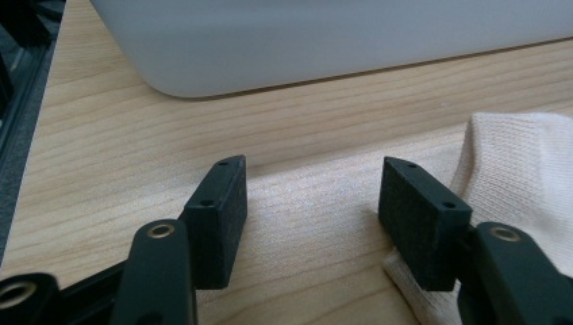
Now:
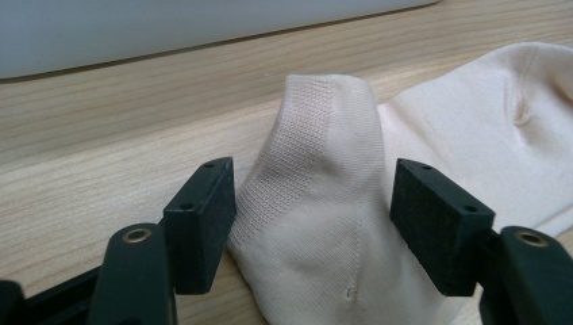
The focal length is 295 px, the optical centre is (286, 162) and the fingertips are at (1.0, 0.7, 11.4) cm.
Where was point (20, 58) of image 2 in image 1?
[221, 79]
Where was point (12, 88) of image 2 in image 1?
[204, 106]
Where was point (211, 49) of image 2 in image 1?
[381, 75]
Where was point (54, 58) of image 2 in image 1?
[246, 80]
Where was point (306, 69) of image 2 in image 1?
[485, 100]
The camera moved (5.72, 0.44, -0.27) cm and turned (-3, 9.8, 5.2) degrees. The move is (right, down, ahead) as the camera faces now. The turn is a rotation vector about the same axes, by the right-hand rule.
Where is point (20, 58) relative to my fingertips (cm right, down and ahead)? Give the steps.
Same point in image 1: (221, 79)
Lens distortion: small
With the camera's turn undone = (221, 79) rotated by (3, -9.8, -5.2) degrees = (155, 66)
Shift in x = 155 - 20 = 135 px
Pixels from centre = 155 - 286 = -131 px
Depth = (focal length × move right - pixels from centre × move ahead) / shift = (295 × 5.72 - (-131) × (-0.27)) / 135 = (1687.4 - 35.37) / 135 = 1652.03 / 135 = 12.2 cm
Right of the camera = (x - centre x) × depth / focal length = (20 - 286) × 12.2 / 295 = -11.0 cm
Down from the camera = (y - centre y) × depth / focal length = (58 - 162) × 12.2 / 295 = -4.3 cm
From the fingertips = (right, down, depth) - fingertips = (-11.0, -4.3, 12.2) - (1.0, 0.7, 11.4) = (-12.0, -5.0, 0.8) cm
Between the fingers? no
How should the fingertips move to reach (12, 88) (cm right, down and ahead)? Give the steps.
Same point in image 1: (204, 106)
Lens distortion: small
With the camera's turn undone = (204, 106) rotated by (3, -9.8, -5.2) degrees = (139, 96)
Shift in x = 139 - 12 = 127 px
Pixels from centre = 139 - 286 = -147 px
Depth = (focal length × move right - pixels from centre × move ahead) / shift = (295 × 5.72 - (-147) × (-0.27)) / 127 = (1687.4 - 39.69) / 127 = 1647.71 / 127 = 13.0 cm
Right of the camera = (x - centre x) × depth / focal length = (12 - 286) × 13.0 / 295 = -12.1 cm
Down from the camera = (y - centre y) × depth / focal length = (88 - 162) × 13.0 / 295 = -3.3 cm
From the fingertips = (right, down, depth) - fingertips = (-12.1, -3.3, 13.0) - (1.0, 0.7, 11.4) = (-13.1, -4.0, 1.6) cm
Between the fingers? no
